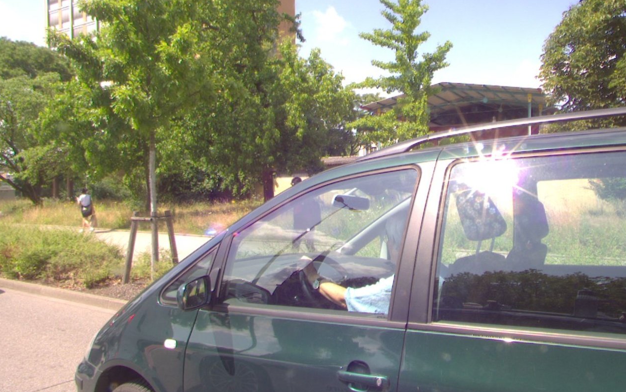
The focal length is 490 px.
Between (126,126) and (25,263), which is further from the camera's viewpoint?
(25,263)

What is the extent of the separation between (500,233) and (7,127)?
33.5 meters

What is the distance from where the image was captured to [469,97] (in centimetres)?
4761

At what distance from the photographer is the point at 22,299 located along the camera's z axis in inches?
316

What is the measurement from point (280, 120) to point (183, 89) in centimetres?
1189

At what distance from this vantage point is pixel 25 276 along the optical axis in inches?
381

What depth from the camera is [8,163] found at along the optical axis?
1261 inches

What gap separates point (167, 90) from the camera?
774 cm

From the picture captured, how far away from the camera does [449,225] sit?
5.22ft

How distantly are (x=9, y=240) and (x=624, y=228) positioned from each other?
37.3 ft

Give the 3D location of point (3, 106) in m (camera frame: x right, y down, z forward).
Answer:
(-19.14, -5.34, 32.49)

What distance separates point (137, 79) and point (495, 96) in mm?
41551

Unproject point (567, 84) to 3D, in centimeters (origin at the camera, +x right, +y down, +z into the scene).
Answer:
(723, -303, 1316)

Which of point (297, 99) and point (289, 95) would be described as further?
point (289, 95)

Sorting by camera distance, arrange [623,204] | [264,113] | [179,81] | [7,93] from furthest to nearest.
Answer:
[7,93]
[264,113]
[179,81]
[623,204]

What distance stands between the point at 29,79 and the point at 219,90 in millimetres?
28467

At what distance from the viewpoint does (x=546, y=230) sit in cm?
145

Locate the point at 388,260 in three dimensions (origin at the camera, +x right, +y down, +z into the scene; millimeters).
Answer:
(535, 438, 3357)

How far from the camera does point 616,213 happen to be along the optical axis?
4.19ft

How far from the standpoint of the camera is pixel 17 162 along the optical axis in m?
31.4

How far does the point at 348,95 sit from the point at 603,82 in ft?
27.4

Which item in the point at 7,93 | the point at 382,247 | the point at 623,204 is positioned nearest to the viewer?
the point at 623,204
